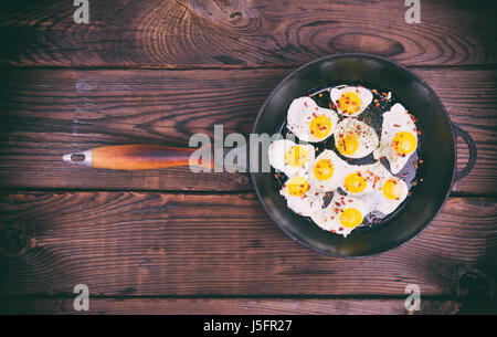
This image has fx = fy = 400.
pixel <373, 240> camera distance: 48.9 centimeters
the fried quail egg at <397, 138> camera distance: 48.1 centimeters
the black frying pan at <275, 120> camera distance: 49.6 centimeters
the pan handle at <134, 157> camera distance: 43.6 centimeters
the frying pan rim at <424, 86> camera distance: 44.1 centimeters
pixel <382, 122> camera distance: 49.2 centimeters
